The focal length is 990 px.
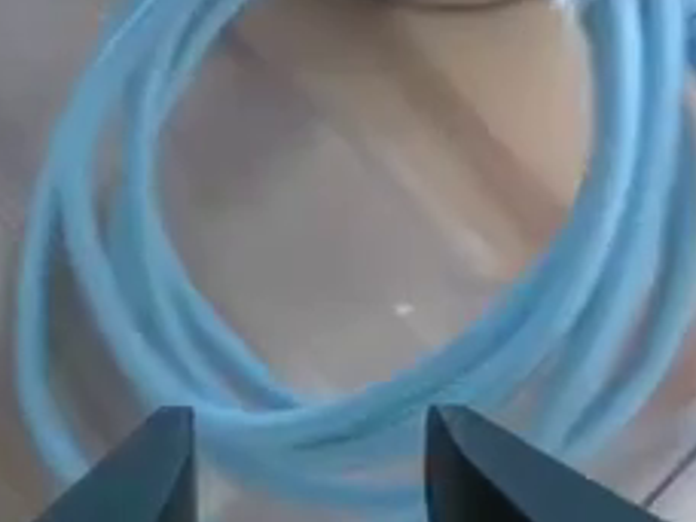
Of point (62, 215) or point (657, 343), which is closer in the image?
point (657, 343)

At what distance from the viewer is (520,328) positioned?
160 millimetres

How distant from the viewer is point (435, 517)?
103 mm

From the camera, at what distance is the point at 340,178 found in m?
0.260

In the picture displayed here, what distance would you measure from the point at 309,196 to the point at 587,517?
184 millimetres

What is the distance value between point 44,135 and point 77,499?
0.613ft

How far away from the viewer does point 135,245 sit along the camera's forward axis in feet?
0.701

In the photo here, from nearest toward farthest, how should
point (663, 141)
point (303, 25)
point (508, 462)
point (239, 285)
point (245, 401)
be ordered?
1. point (508, 462)
2. point (663, 141)
3. point (245, 401)
4. point (239, 285)
5. point (303, 25)

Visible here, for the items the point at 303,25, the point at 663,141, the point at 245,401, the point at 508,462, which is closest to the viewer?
the point at 508,462

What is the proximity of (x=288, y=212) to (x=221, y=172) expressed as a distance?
20 millimetres

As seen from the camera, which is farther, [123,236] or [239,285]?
[239,285]

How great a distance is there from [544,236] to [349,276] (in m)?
0.054

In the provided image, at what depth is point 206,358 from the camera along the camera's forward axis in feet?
0.682

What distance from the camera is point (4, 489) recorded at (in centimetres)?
21.5

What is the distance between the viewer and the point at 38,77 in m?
0.255

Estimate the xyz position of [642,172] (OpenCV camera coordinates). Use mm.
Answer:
(45, -13, 158)

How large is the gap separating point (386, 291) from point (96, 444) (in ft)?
0.264

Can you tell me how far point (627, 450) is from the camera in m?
0.247

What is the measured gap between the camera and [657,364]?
166 millimetres

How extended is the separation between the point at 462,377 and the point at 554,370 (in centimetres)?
1.4

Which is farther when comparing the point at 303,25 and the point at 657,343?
the point at 303,25

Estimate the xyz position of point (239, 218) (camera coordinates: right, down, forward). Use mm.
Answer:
(-28, -11, 250)

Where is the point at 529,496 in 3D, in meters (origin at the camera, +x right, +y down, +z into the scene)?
(0.015, 0.019, 0.083)
